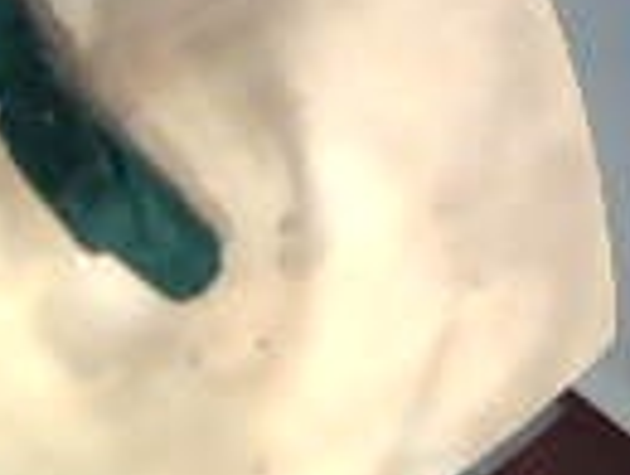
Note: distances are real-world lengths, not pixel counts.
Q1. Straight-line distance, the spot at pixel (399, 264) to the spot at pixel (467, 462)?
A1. Approximately 23.8 centimeters

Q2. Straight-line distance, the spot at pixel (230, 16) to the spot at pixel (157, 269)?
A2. Approximately 11.1 centimeters

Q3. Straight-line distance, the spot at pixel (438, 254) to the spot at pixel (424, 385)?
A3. Approximately 9.9 centimeters

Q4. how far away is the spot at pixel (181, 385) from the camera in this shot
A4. Approximately 19.4 centimeters

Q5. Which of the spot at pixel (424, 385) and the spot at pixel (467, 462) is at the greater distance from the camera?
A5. The spot at pixel (467, 462)

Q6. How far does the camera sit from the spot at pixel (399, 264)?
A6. Approximately 19.9 centimeters

